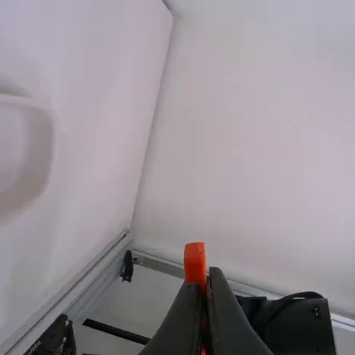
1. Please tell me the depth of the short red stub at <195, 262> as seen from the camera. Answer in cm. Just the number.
7.5
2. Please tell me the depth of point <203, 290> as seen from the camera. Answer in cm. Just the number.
7.8
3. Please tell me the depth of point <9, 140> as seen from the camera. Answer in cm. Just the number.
37.5
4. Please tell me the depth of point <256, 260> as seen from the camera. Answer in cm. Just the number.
95.1
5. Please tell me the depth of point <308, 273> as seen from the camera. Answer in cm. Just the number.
92.0
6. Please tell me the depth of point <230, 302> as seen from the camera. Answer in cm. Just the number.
6.9
